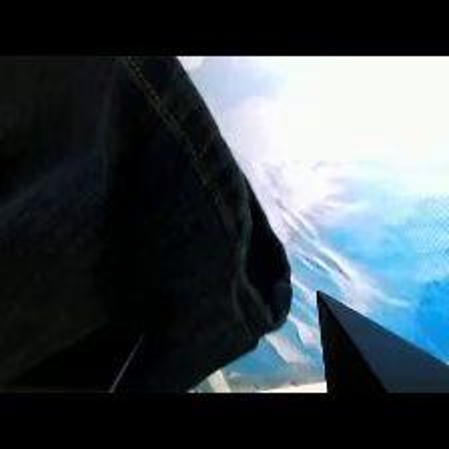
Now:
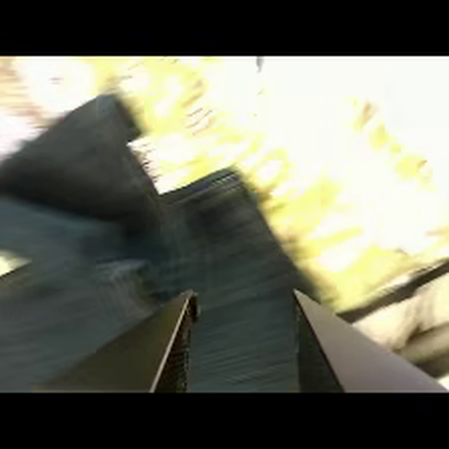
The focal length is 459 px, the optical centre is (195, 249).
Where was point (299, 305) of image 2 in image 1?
on the gripper
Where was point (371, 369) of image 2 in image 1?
on the gripper
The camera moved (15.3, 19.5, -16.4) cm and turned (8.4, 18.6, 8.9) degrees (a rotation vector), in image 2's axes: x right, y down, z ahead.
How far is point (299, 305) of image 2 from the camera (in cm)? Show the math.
Match in image 1: it moves with the camera, so can't triangulate
Depth ≈ 15.2 cm
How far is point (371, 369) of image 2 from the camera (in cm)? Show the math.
Match in image 1: it moves with the camera, so can't triangulate
Depth ≈ 10.6 cm
